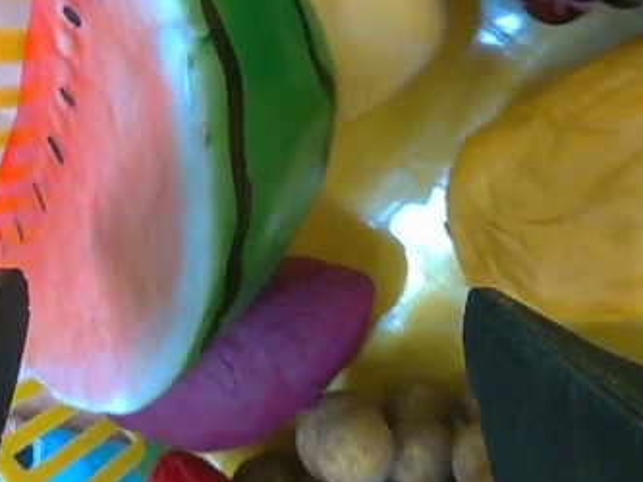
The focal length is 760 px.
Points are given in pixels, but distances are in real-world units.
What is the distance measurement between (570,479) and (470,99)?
13.3 cm

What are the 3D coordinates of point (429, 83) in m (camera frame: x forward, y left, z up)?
(0.219, -0.031, 0.045)

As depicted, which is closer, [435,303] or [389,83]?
[389,83]

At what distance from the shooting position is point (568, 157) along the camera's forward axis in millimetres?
163

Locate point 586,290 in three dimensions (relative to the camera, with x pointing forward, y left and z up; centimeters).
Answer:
(16.9, -5.6, -1.0)

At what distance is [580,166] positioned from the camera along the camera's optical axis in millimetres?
162

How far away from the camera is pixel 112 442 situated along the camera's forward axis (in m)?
0.269

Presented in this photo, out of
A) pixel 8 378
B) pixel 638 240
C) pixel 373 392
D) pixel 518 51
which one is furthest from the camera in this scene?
pixel 373 392

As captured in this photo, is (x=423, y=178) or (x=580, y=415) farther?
(x=423, y=178)

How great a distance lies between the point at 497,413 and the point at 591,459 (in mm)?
35

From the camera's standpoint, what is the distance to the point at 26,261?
0.195 meters

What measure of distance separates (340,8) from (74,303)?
95mm

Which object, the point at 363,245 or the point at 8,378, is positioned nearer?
the point at 8,378

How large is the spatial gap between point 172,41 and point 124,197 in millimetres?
38

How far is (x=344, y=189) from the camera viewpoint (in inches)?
9.37

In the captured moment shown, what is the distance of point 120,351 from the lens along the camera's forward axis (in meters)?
0.173

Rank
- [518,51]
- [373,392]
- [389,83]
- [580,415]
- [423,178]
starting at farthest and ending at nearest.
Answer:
[373,392] > [423,178] > [518,51] > [389,83] > [580,415]

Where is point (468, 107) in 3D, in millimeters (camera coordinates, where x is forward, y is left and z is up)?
(217, -41, 38)

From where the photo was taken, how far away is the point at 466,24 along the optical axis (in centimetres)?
20.9

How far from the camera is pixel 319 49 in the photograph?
163mm

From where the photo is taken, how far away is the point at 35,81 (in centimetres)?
16.8

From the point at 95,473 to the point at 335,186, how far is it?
12.9cm

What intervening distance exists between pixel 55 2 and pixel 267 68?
4.8 cm
